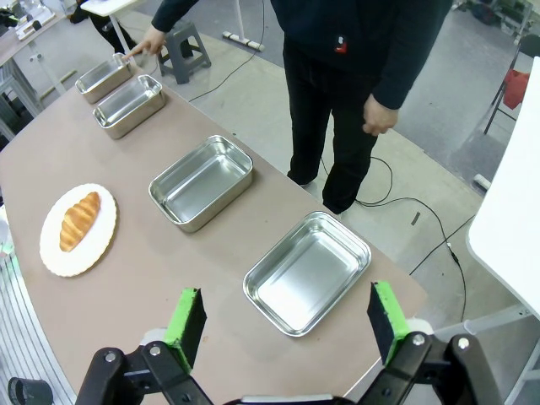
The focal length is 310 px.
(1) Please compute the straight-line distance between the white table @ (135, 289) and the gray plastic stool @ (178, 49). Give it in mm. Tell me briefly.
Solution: Looks like 1993 mm.
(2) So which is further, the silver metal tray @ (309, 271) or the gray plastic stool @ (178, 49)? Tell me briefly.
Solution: The gray plastic stool sits farther back.
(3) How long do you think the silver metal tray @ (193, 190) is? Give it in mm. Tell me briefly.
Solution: It comes to about 193 mm.
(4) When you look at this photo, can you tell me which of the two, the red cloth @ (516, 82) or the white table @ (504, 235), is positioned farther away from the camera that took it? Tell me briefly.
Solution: That's the red cloth.
